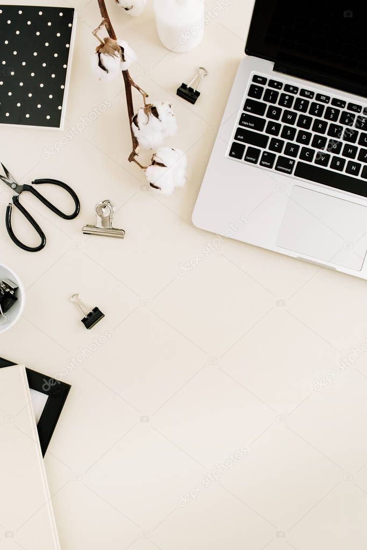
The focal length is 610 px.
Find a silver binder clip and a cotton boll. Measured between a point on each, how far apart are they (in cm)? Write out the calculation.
Silver binder clip: at (104, 221), depth ≈ 76.6 cm
Cotton boll: at (154, 125), depth ≈ 71.7 cm
Offset across the image ≈ 12.8 cm
Depth offset = 76.6 − 71.7 = 4.9 cm
Distance = √(offset across the image² + depth offset²) = √(12.8² + 4.9²) = 13.7 cm
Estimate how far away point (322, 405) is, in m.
0.776
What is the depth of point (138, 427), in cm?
77.5
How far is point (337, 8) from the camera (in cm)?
65.3
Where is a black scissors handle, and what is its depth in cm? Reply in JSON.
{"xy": [32, 219], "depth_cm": 76.8}
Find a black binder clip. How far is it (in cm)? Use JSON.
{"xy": [190, 90], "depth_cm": 76.0}
